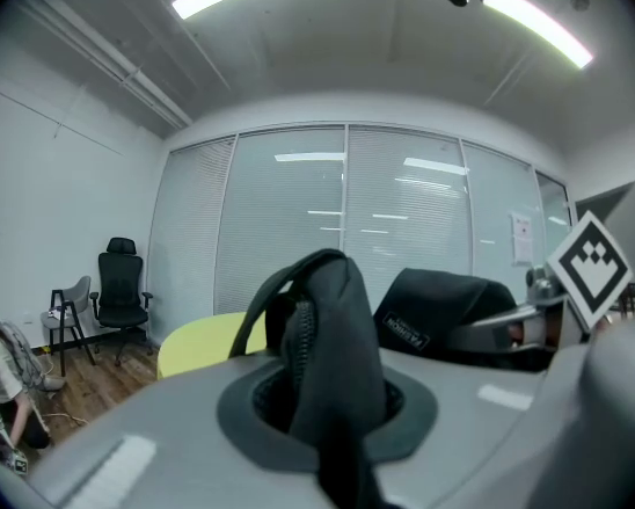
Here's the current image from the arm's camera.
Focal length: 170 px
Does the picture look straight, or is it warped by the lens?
Warped, like a fisheye view
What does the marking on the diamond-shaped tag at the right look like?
It is a blocky black-and-white pattern, with a pixelated white shape inside a black border.
is the camera less than 0.9 m away from the spot at (373,106)
no
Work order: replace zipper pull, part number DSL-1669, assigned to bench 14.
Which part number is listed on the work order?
DSL-1669
How far does the camera sit from the spot at (329,123)?
1.43 m
Tell me the distance from the viewpoint to the spot at (245,261).
1.42 m
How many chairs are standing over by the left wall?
There are two chairs by the left wall.
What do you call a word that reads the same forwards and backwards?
A palindrome
checking depth order, the spot at (330,329) or the spot at (190,317) nearer the camera?
the spot at (330,329)
